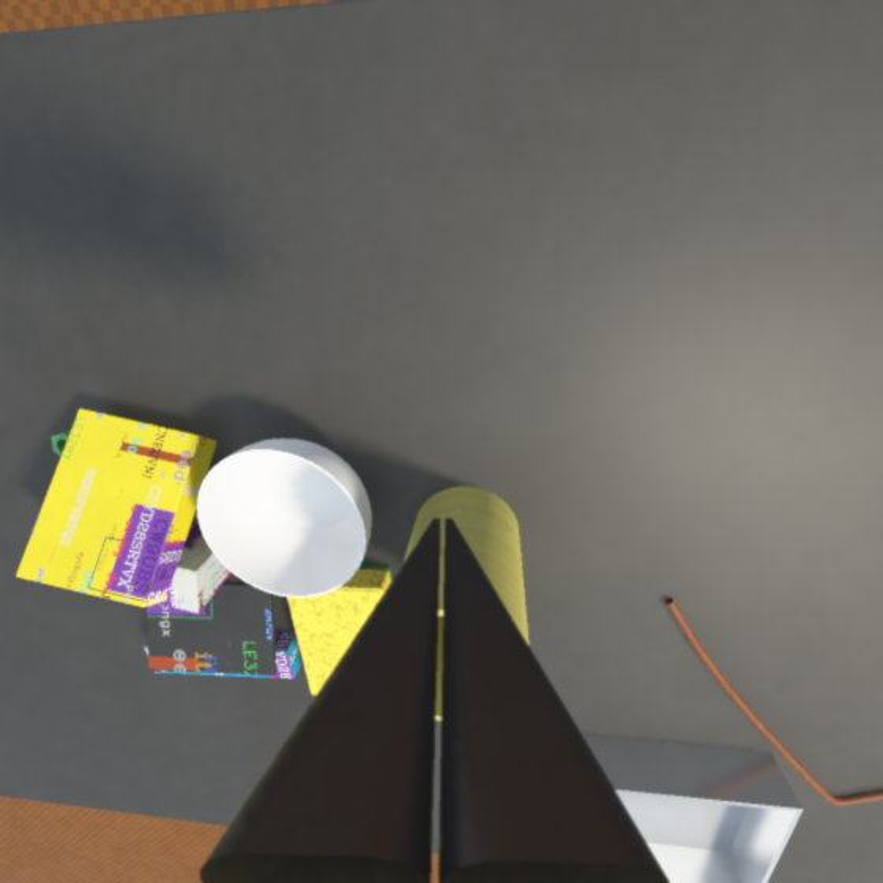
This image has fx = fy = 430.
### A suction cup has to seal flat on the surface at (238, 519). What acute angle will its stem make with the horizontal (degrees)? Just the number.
24

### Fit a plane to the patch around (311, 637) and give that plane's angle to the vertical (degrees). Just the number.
90

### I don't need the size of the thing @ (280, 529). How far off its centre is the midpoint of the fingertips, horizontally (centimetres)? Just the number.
13.7

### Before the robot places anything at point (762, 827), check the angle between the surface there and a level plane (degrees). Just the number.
90

